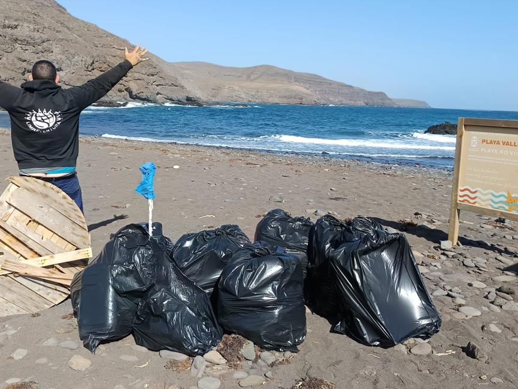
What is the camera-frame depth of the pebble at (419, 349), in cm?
345.5
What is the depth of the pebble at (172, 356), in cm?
327.0
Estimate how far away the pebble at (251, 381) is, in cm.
303.7
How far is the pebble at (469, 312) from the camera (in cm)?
410.5
